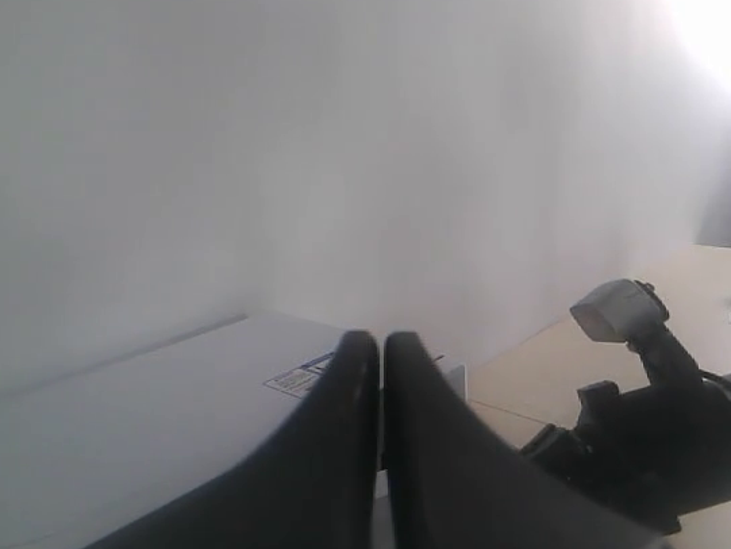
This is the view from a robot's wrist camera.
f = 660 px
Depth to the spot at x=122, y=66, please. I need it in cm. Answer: 69
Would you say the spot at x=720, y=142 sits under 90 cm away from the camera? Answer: no
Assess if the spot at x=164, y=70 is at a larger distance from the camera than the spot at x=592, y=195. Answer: no
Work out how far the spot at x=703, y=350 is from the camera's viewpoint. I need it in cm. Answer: 131
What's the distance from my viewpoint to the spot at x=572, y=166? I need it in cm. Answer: 143
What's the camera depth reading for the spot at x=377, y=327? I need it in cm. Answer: 105
